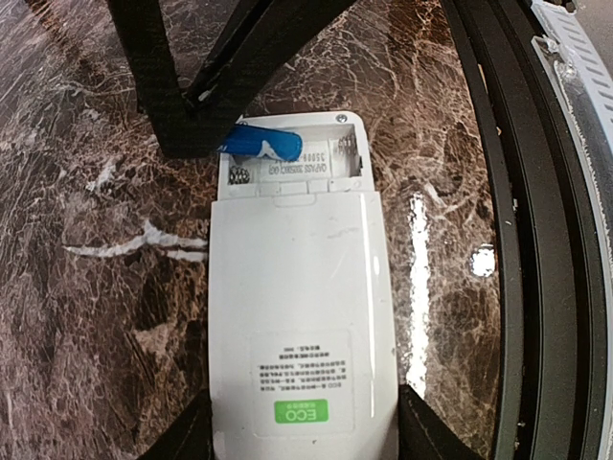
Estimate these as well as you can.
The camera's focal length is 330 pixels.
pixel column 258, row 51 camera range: 0.068 m
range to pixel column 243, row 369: 0.087 m
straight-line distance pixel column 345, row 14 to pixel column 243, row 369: 0.182 m
